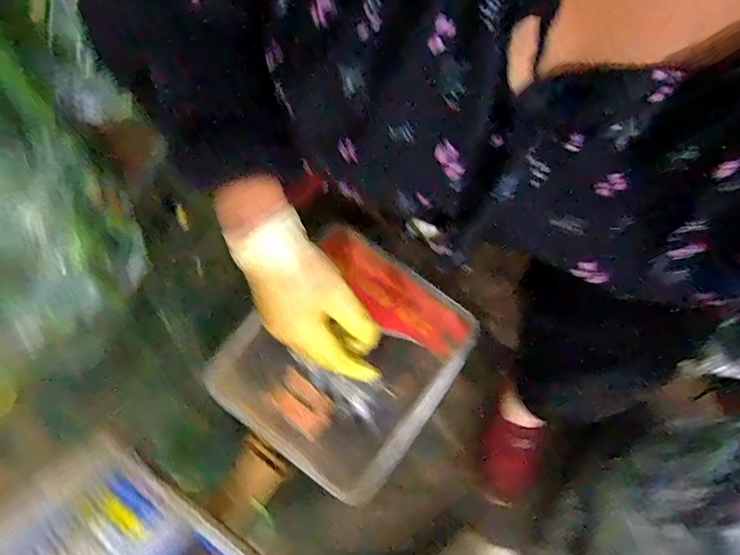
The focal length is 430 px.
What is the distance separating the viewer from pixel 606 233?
0.821 ft

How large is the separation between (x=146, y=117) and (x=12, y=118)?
0.148m

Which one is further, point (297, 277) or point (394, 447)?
point (394, 447)

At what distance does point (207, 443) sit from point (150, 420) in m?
0.108

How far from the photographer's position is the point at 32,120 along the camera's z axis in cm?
51.9

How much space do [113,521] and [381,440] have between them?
355 mm

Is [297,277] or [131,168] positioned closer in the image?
[297,277]

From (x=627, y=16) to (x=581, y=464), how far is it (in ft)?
2.055

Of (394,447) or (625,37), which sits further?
(394,447)

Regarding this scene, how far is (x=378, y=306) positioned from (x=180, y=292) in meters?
0.369

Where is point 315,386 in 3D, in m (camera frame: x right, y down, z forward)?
(-0.084, 0.168, 0.660)

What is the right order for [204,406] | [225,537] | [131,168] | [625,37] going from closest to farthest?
[625,37]
[225,537]
[131,168]
[204,406]

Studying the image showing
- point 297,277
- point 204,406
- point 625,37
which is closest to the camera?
point 625,37

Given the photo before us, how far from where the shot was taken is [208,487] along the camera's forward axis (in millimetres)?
720

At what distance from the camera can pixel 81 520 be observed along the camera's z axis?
0.382 metres

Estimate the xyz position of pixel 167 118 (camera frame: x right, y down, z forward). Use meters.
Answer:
(-0.294, -0.230, 0.620)

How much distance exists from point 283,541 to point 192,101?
0.696m

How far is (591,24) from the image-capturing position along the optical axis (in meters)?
0.188

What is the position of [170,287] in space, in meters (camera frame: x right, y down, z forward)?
(-0.351, 0.017, 0.755)

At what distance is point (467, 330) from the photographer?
655mm

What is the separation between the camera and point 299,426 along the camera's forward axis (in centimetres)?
64.8

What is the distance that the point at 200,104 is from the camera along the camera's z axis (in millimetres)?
637

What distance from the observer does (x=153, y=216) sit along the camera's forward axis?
0.693m
